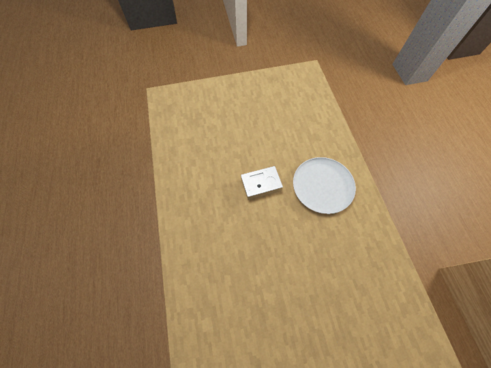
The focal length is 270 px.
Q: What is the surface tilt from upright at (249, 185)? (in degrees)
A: 90
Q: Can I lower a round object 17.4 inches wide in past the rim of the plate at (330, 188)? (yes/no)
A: no
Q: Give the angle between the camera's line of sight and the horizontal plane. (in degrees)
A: 65
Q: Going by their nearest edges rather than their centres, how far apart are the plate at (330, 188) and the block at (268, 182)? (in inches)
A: 1.9
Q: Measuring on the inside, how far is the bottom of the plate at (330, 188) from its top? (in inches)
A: 0.7
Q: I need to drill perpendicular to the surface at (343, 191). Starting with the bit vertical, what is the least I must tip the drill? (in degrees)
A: 0
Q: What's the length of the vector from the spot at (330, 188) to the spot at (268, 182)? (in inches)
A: 10.2
